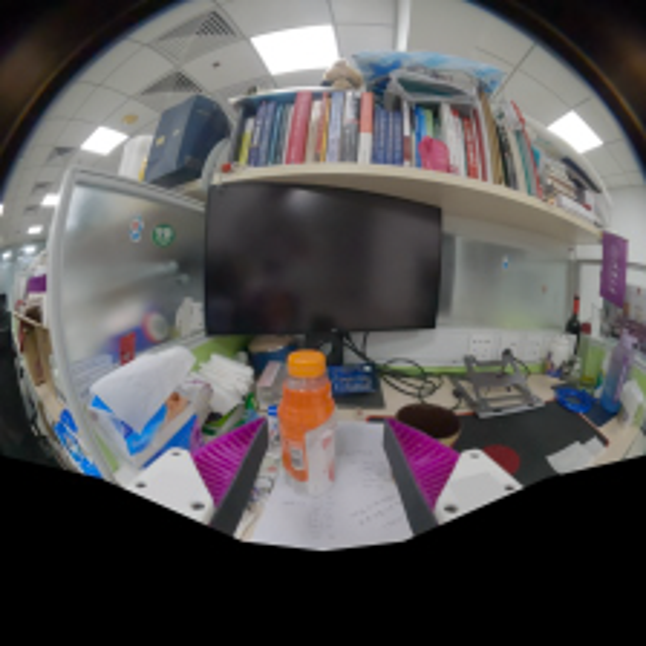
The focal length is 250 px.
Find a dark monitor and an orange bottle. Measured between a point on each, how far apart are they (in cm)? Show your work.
Dark monitor: pixel (324, 260), depth ≈ 47.0 cm
Orange bottle: pixel (304, 416), depth ≈ 22.2 cm
Difference in the image plane ≈ 20.4 cm
Depth difference = 47.0 − 22.2 = 24.8 cm
Total distance = √(difference in the image plane² + depth difference²) = √(20.4² + 24.8²) = 32.1 cm
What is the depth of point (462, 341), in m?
0.605
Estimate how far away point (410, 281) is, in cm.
51.1
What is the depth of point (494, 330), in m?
0.589
